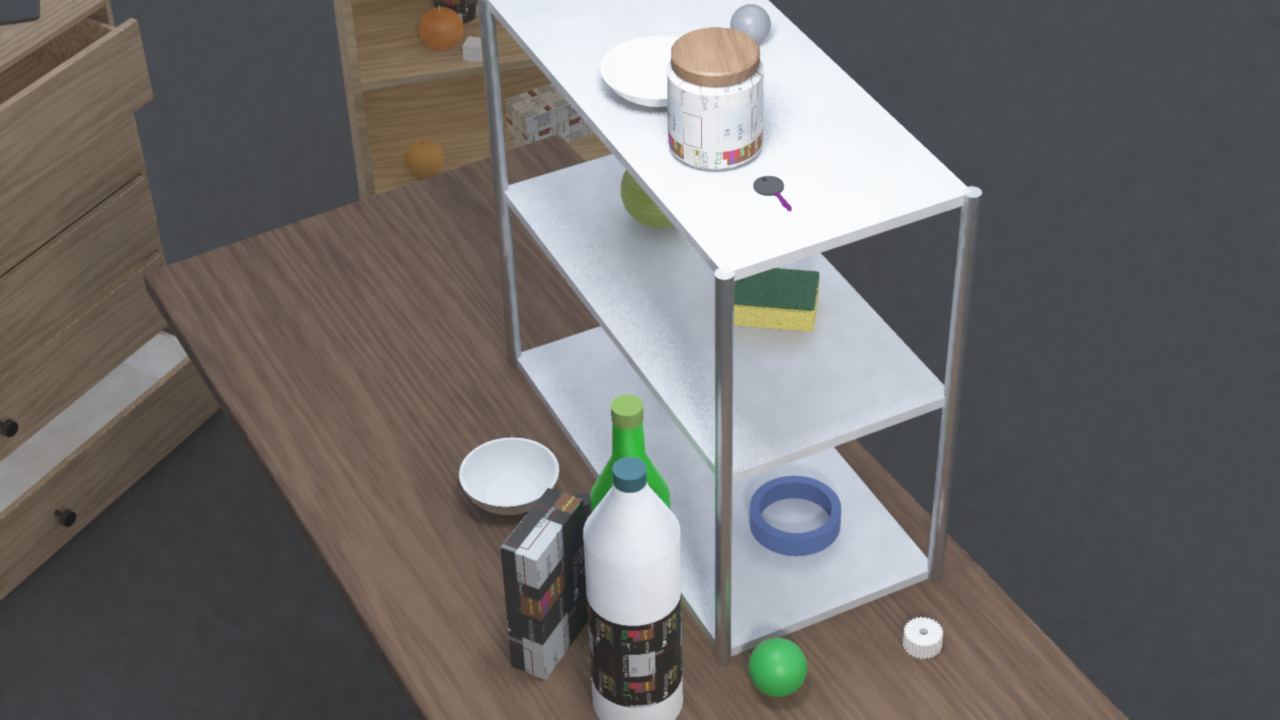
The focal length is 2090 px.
[request] What's the range from the camera to the point at column 823, row 488 in m? Reply in plain English.
[reply] It's 2.22 metres away.
[request] What's the range from the camera to the bowl near column 508, row 475 in m? Reply in plain English.
[reply] It's 2.29 metres away.
[request] What's the range from the camera to the point at column 817, row 69 in m? Reply in plain English.
[reply] It's 2.01 metres away.
[request] What's the range from the camera to the point at column 138, row 144 in m? Reply in plain English.
[reply] It's 3.09 metres away.
[request] What's the range from the camera to the bottle near column 634, row 600 in m? Reply in plain English.
[reply] It's 1.89 metres away.
